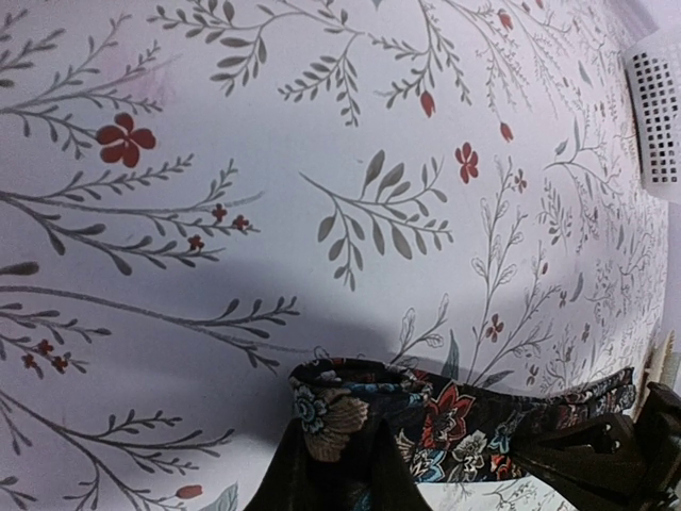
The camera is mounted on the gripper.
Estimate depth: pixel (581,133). Approximately 21.9 cm
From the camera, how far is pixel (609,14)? Approximately 31.5 cm
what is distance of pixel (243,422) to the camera Approximately 9.8 cm
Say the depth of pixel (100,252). Approximately 7.7 cm
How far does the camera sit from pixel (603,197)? Approximately 24.7 cm
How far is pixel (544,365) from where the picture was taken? Approximately 19.7 cm
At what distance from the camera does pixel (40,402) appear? Approximately 6.7 cm
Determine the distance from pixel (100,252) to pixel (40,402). Approximately 4.5 cm
